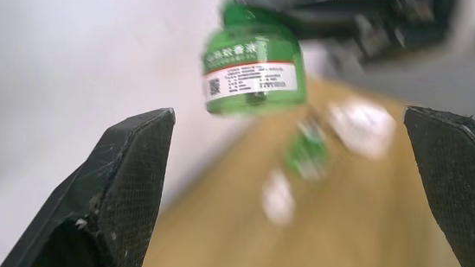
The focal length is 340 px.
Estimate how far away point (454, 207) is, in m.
0.08
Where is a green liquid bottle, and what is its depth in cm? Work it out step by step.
Pixel: (253, 66)
Edges: (250, 8), (256, 112)
Size in the image = √((256 - 250)² + (112 - 8)²) = 104 px
Physical size ≈ 4.1 cm
Depth = focal length · physical size / size in the image = 340 · 4.1 / 104 = 13.4 cm
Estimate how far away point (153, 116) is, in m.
0.09
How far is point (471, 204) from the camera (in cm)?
7.0
